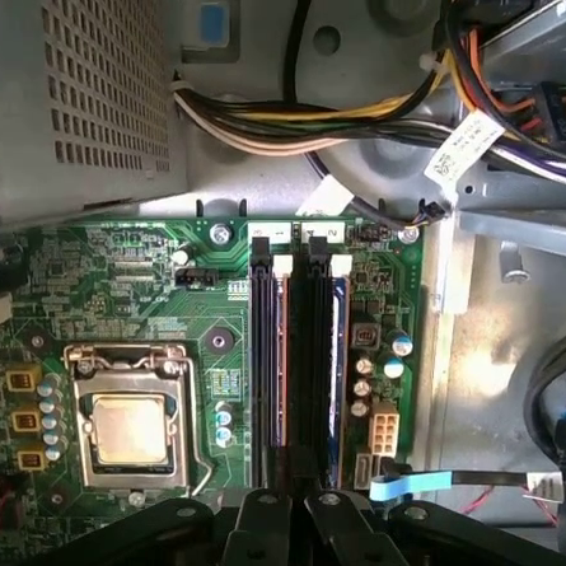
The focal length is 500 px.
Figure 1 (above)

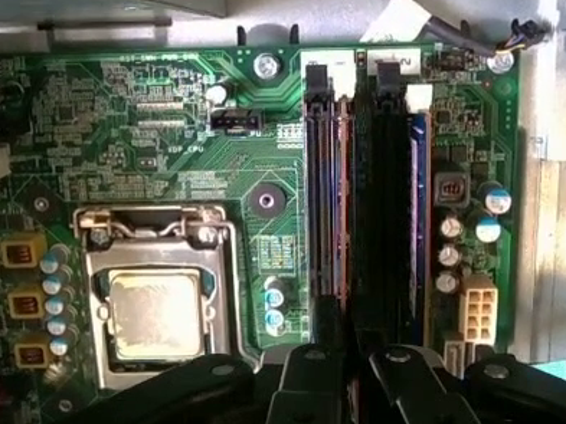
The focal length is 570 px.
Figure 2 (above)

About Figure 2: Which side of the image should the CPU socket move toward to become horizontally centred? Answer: Right.
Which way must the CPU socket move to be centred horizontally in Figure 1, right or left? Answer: Right.
